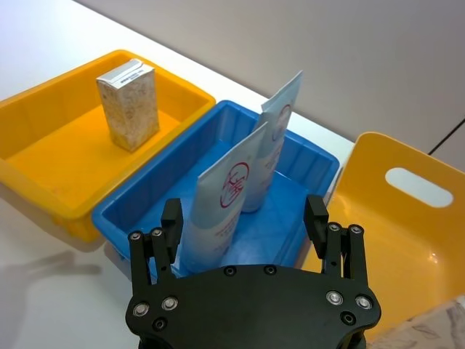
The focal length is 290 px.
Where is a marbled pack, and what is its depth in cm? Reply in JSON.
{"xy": [129, 101], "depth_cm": 33.7}
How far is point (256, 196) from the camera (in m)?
0.34
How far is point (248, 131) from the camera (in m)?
0.41
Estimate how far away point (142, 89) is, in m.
0.35
